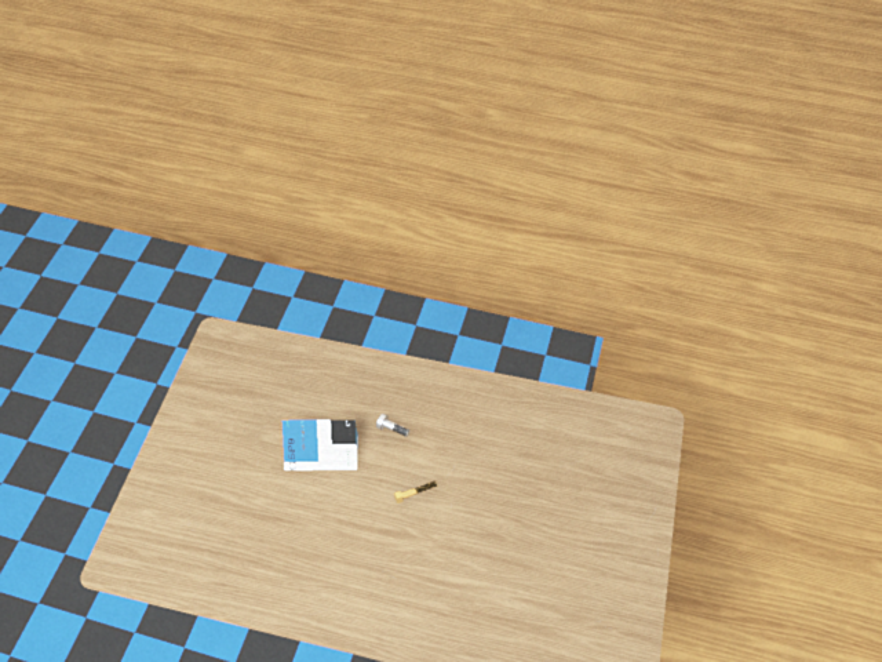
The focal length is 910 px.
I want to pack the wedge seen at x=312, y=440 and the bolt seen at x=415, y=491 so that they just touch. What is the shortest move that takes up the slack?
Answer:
roughly 55 mm
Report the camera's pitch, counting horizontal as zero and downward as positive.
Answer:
roughly 55 degrees
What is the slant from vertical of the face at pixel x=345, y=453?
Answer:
roughly 42 degrees
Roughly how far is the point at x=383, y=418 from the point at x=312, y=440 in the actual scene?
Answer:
roughly 88 mm
